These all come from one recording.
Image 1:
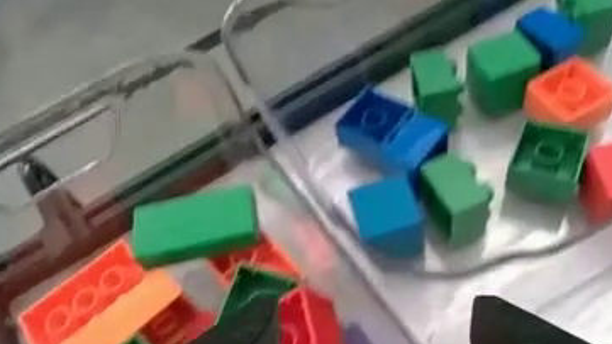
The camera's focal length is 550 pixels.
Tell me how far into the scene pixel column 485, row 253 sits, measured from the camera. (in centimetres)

Its depth is about 26.9 cm.

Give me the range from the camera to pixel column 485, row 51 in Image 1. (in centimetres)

30.9 cm, roughly.

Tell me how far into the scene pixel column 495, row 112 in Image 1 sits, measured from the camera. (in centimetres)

Approximately 31.2 cm.

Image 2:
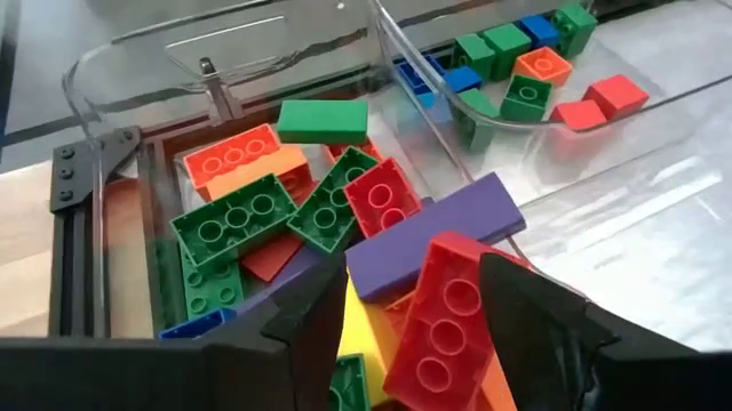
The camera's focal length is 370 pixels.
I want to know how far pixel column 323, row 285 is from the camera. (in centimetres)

It's about 8.2 cm away.

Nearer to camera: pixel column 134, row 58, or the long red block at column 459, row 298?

The long red block at column 459, row 298, by the look of it.

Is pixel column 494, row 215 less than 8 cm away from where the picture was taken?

Nope

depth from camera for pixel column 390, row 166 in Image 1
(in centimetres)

Close to 28.5 cm.

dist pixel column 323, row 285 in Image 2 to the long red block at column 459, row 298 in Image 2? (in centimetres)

I'd say 5.9 cm.

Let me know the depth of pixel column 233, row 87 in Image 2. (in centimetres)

30.5 cm.

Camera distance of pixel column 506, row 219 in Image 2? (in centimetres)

Roughly 14.5 cm.

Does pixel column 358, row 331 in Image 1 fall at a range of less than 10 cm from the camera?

Nope

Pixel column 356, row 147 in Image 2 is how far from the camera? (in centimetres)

It's 25.9 cm away.

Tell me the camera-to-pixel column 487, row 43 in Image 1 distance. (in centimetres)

That's 31.2 cm.

